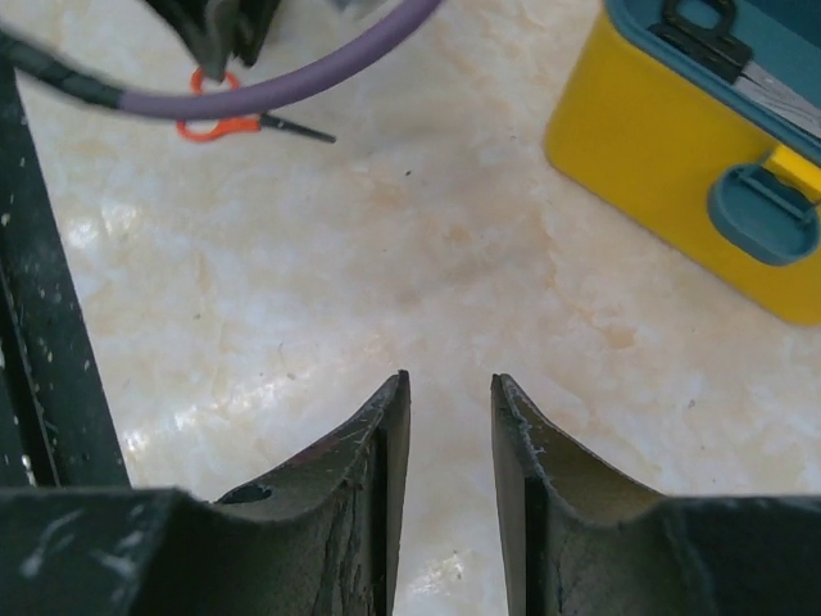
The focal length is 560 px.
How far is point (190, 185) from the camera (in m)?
0.32
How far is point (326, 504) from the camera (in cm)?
6.8
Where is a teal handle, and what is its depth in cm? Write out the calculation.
Pixel: (765, 217)
Edges: (715, 183), (814, 250)
Span in the image = √((814 - 715)² + (250 - 183)²) = 120 px
Physical span ≈ 4.9 cm
Distance = focal length × physical span / span in the image = 560 × 4.9 / 120 = 22.9 cm
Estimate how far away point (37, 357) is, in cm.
29.1
